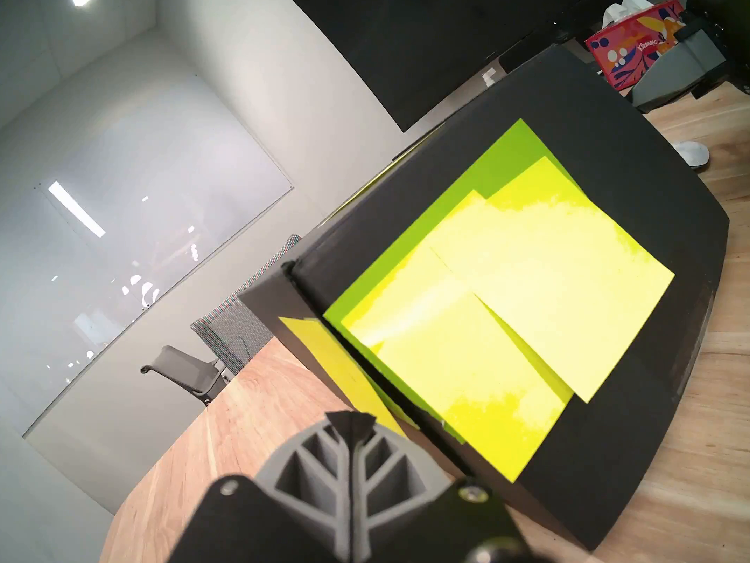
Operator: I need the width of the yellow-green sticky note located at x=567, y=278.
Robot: roughly 2.9 in
